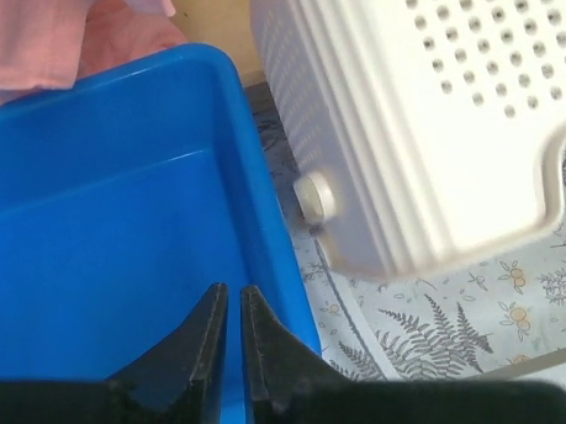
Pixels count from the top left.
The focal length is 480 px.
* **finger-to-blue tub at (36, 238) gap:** 0.419 metres
